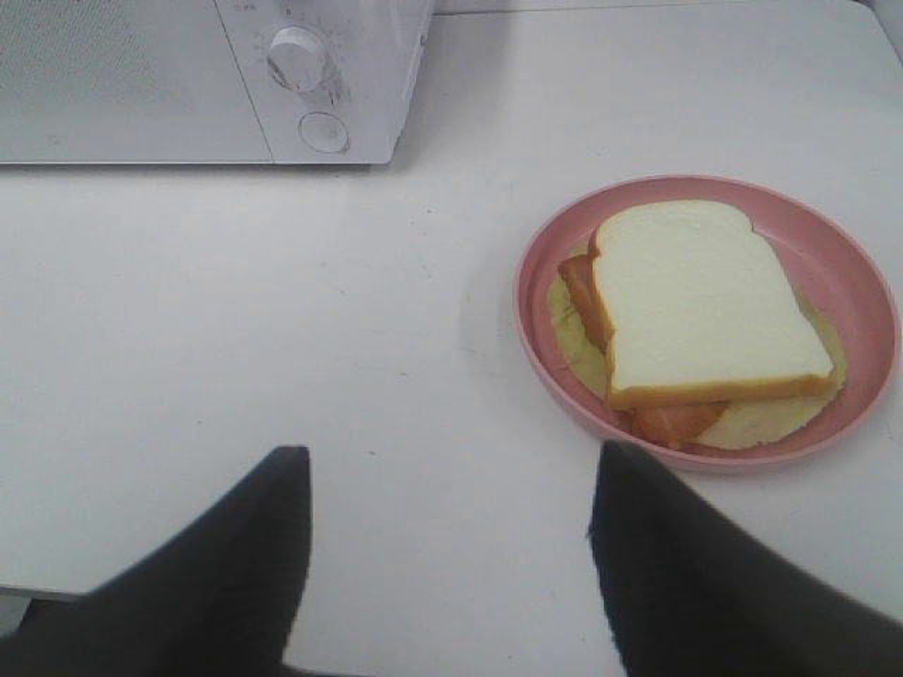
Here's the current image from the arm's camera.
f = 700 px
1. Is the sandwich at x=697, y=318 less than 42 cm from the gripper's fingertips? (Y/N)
Y.
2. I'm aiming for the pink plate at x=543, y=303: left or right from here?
right
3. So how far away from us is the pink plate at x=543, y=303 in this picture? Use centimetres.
43
